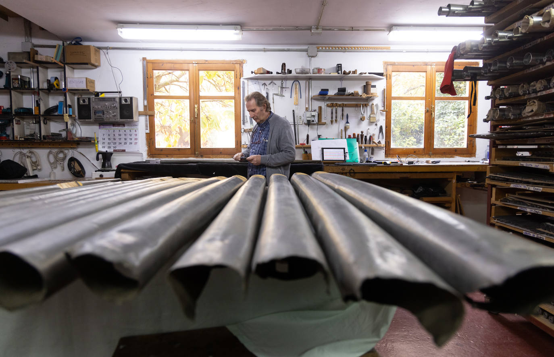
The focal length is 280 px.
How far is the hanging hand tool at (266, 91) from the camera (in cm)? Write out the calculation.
Edges: (265, 82), (266, 98)
Real size across the view ~ 28.8 cm
Size in the image = sqrt((266 - 265)**2 + (98 - 82)**2) = 16 px
Depth = focal length * real size / size in the image = 280 * 28.8 / 16 = 504.0 cm
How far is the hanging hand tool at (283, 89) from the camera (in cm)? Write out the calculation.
Edges: (284, 81), (278, 95)
Real size across the view ~ 26.8 cm
Size in the image = sqrt((284 - 278)**2 + (95 - 81)**2) = 15 px
Depth = focal length * real size / size in the image = 280 * 26.8 / 15 = 500.3 cm
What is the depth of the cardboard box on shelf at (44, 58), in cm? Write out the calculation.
Edges: (34, 57), (53, 59)
Real size across the view ~ 30.1 cm
Size in the image = sqrt((53 - 34)**2 + (59 - 57)**2) = 19 px
Depth = focal length * real size / size in the image = 280 * 30.1 / 19 = 443.6 cm
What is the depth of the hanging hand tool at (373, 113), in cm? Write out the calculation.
Edges: (371, 103), (373, 122)
Real size across the view ~ 33.7 cm
Size in the image = sqrt((373 - 371)**2 + (122 - 103)**2) = 19 px
Depth = focal length * real size / size in the image = 280 * 33.7 / 19 = 496.6 cm
